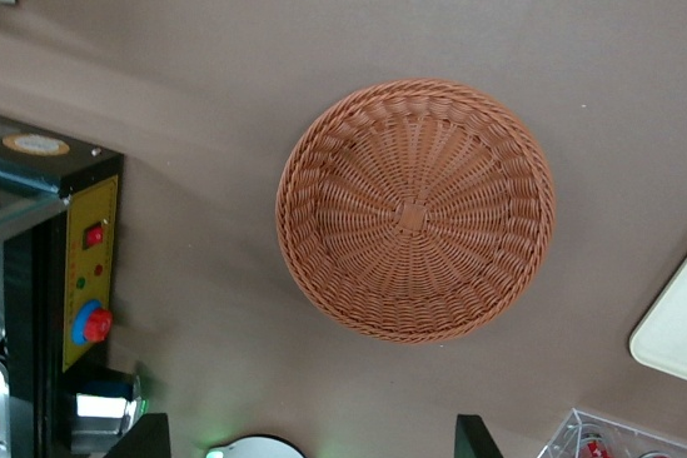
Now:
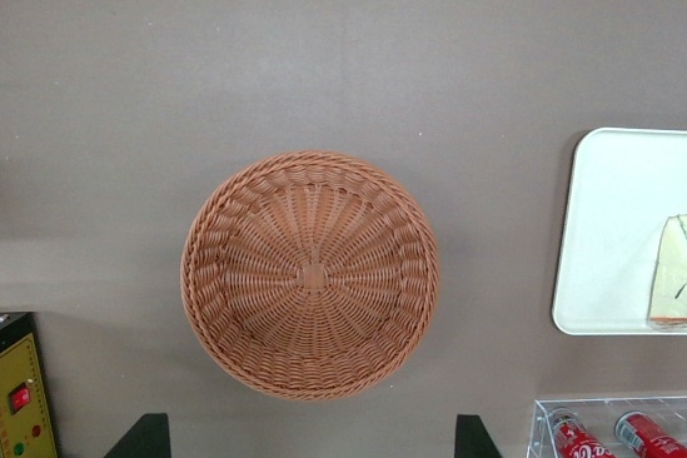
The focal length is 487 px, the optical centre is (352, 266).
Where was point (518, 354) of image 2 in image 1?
[577, 361]
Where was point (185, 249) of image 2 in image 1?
[298, 146]
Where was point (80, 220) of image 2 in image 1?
[197, 77]
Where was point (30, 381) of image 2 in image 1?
[105, 221]
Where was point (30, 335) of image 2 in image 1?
[116, 177]
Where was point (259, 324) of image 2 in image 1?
[340, 244]
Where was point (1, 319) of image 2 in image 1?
[94, 153]
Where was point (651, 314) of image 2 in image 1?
out of view
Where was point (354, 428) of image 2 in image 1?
[390, 371]
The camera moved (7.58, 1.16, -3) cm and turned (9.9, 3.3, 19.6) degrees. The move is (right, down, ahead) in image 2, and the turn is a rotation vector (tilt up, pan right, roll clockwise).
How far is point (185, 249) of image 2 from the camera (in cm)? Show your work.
Same point in image 1: (298, 146)
Lens distortion: small
Corrected for the turn = (298, 146) rotated by (-9.9, -3.3, -19.6) degrees = (249, 259)
Shift in x = 249 - 185 = 64 px
Pixels from centre = 249 - 352 = -103 px
Depth = (focal length · move right - pixels from centre · move ahead) / shift = (487 · 7.58 - (-103) · (-3)) / 64 = (3691.46 - 309) / 64 = 3382.46 / 64 = 52.9 cm
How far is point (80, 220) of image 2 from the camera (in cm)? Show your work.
Same point in image 1: (197, 77)
Lens distortion: small
Corrected for the turn = (197, 77) rotated by (-9.9, -3.3, -19.6) degrees = (133, 229)
Shift in x = 133 - 80 = 53 px
Pixels from centre = 133 - 352 = -219 px
Depth = (focal length · move right - pixels from centre · move ahead) / shift = (487 · 7.58 - (-219) · (-3)) / 53 = (3691.46 - 657) / 53 = 3034.46 / 53 = 57.3 cm
